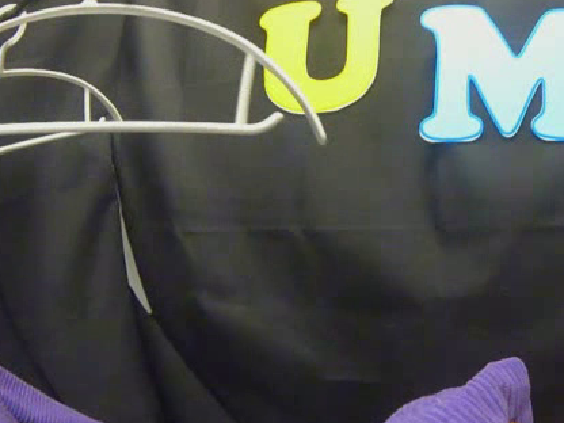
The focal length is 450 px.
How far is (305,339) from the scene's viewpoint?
88.0 cm

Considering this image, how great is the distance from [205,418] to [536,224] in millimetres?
1038

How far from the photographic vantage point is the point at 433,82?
731 mm

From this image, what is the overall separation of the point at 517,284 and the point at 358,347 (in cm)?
34.8

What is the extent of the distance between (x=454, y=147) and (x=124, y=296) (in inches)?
34.85

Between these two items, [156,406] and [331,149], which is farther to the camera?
[156,406]

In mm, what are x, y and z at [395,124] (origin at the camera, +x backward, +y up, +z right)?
(-766, 183, 200)

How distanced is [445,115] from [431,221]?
0.728 ft

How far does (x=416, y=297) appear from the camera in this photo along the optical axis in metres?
0.76

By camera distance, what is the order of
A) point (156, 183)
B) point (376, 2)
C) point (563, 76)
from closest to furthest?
1. point (563, 76)
2. point (376, 2)
3. point (156, 183)

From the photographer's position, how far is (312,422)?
92.1 centimetres

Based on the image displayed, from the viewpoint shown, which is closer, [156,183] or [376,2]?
[376,2]

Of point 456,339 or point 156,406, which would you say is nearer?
point 456,339

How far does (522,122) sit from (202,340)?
907 mm

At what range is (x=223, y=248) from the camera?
0.95 m

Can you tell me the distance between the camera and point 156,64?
45.35 inches

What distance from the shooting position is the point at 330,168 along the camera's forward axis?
2.685 feet

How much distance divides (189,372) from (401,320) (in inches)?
25.74

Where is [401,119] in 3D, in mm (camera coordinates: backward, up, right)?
(-760, 191, 211)

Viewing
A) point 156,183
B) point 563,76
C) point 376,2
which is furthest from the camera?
point 156,183

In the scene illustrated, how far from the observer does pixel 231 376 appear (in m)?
1.02

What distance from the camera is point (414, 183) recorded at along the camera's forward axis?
0.75m

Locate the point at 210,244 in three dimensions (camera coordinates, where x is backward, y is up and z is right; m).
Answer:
(-0.965, -0.078, -0.164)
